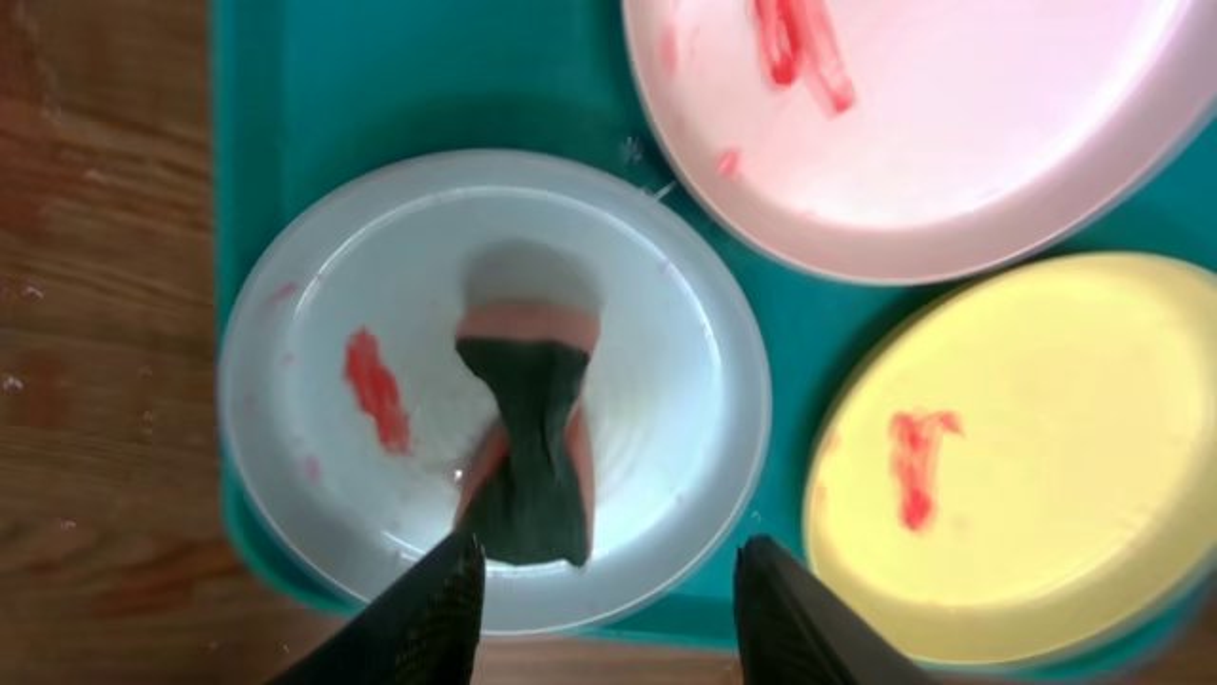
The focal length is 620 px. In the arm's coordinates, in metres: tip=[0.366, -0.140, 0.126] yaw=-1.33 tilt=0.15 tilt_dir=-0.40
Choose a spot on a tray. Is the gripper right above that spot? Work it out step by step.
Tray: at (366, 84)
Going straight down, the gripper lands at: (579, 341)
Gap right in the picture ~ -0.065 m
Gap up in the picture ~ 0.075 m
Picture right, in the arm's axes = (cos(yaw), sin(yaw)) = (cos(-1.33), sin(-1.33)) = (0.238, -0.971)
Picture up, in the arm's axes = (-sin(yaw), cos(yaw)) = (0.971, 0.238)
Move = gap right * picture right + gap up * picture up = -0.065 * (0.238, -0.971) + 0.075 * (0.971, 0.238) = (0.057, 0.081) m
Target = tip + move = (0.366, -0.140) + (0.057, 0.081) = (0.423, -0.059) m
Distance to move = sqrt(0.057**2 + 0.081**2) = 0.099 m
Lined up (within 0.02 m)? 0.099 >= 0.02, so no
